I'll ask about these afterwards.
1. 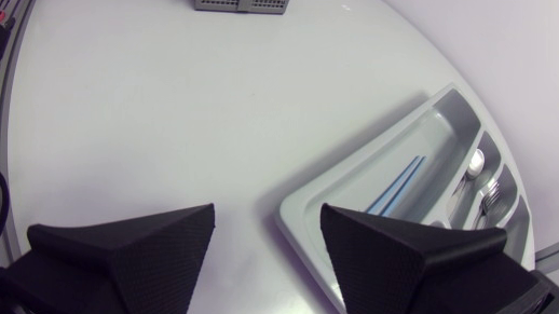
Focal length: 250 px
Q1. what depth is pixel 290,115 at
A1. 0.25 meters

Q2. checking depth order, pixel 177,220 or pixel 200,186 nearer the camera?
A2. Pixel 177,220

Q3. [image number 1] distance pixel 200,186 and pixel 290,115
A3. 0.12 meters

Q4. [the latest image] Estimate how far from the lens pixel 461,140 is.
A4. 0.31 meters

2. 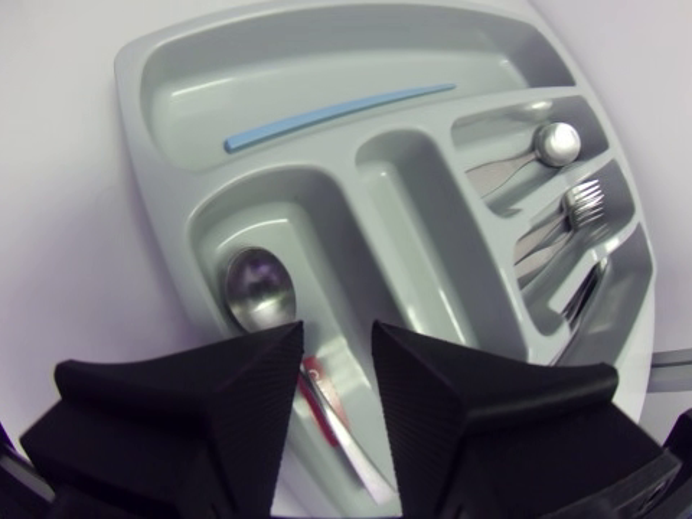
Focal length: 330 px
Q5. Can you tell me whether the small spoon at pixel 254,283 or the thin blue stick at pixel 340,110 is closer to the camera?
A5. The small spoon

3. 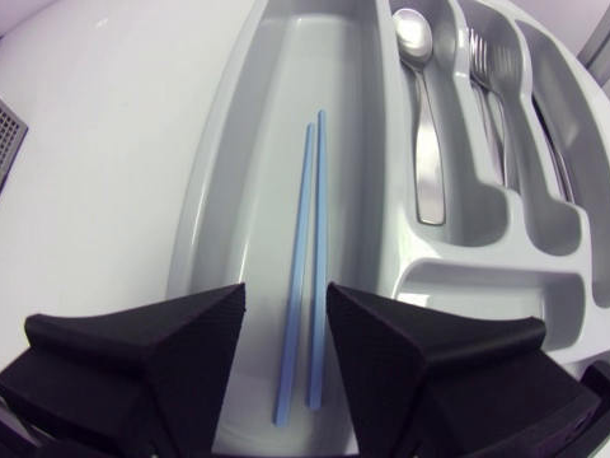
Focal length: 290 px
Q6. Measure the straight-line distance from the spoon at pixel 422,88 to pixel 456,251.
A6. 0.14 meters

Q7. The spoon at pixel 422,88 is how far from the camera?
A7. 0.18 meters

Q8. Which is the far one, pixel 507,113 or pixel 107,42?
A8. Pixel 107,42

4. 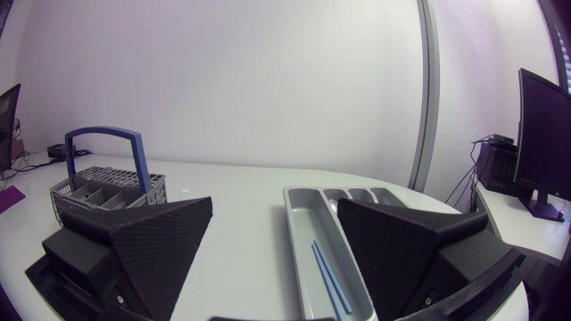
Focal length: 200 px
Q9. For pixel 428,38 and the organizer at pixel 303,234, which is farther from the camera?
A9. Pixel 428,38

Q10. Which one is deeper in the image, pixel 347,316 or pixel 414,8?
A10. Pixel 414,8

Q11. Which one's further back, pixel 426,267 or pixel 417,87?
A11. Pixel 417,87

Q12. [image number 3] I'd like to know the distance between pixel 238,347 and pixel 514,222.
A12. 0.15 meters

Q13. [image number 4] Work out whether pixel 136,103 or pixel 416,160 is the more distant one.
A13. Pixel 136,103

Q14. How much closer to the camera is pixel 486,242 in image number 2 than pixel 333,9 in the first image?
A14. 0.29 meters

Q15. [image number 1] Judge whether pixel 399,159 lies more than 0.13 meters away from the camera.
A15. Yep

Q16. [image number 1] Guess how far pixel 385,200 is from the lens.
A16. 0.23 meters

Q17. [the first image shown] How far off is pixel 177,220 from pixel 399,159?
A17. 0.26 meters

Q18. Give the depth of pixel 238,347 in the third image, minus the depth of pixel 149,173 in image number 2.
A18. 0.04 meters

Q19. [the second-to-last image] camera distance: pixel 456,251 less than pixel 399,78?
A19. Yep

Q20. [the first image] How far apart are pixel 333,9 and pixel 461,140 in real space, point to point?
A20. 0.34 meters

